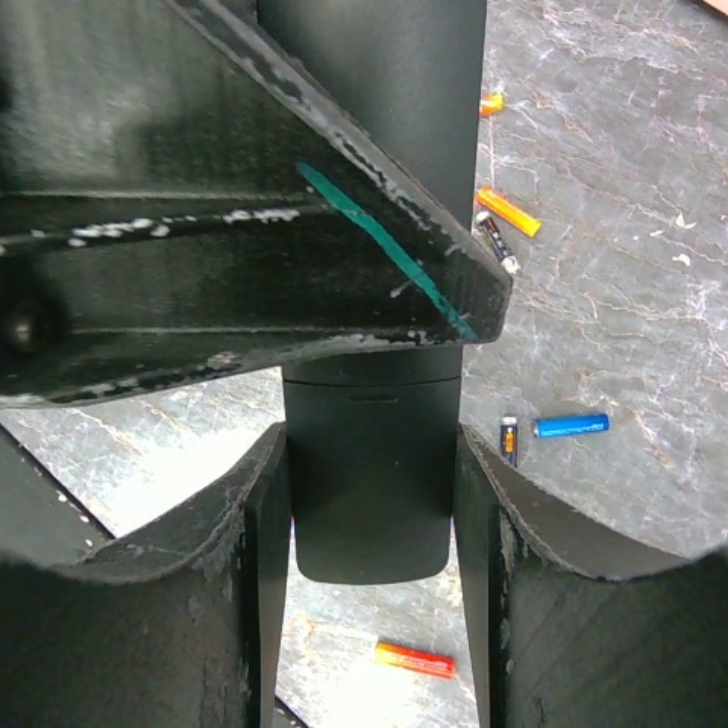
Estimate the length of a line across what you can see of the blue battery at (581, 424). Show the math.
Physical span ≈ 4.4 cm
Edges: (532, 429), (609, 422)
Apparent span = √((609 - 532)² + (429 - 422)²) = 77 px
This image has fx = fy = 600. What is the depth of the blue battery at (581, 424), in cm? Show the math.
Distance from the camera = focal length × physical span / apparent span = 600 × 4.4 / 77 = 34.3 cm
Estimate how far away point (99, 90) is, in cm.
7.4
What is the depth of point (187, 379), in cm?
9.0
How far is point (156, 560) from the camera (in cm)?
7.2
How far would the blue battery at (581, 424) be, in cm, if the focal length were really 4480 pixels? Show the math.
Distance from the camera = focal length × physical span / apparent span = 4480 × 4.4 / 77 = 256.0 cm
